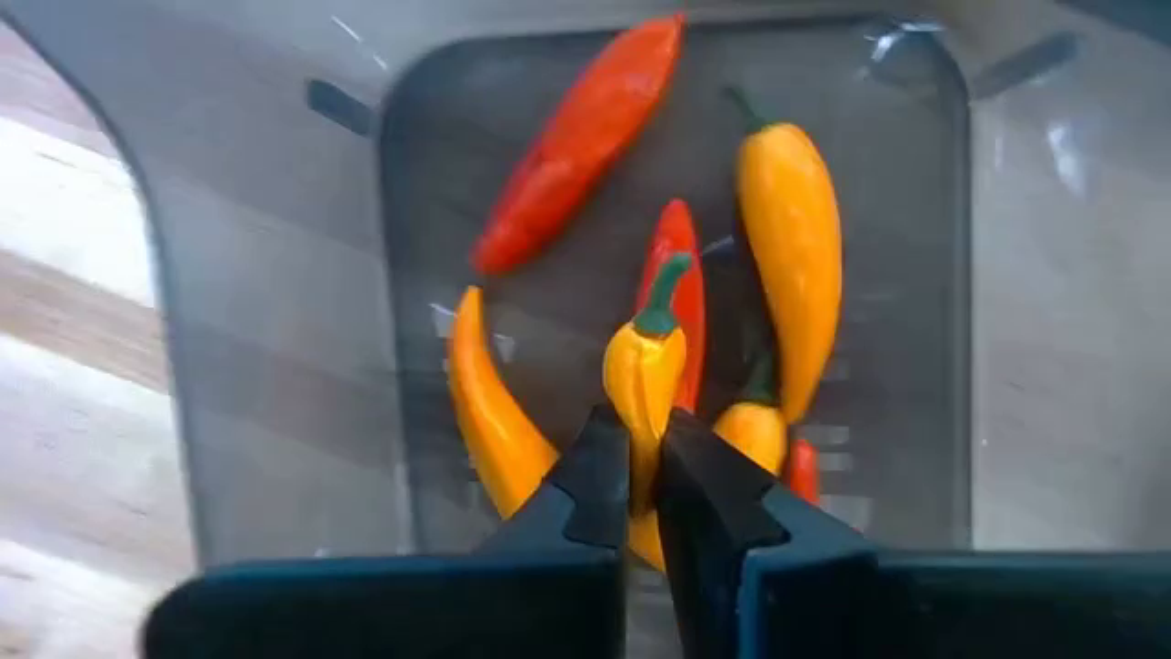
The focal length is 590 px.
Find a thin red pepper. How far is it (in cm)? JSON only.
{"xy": [615, 92], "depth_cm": 10.9}
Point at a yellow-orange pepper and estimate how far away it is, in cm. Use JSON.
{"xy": [782, 180], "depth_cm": 10.9}
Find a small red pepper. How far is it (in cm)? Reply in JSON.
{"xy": [802, 458], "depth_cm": 12.1}
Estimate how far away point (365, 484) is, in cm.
12.8
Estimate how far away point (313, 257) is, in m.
0.123
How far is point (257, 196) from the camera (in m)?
0.122
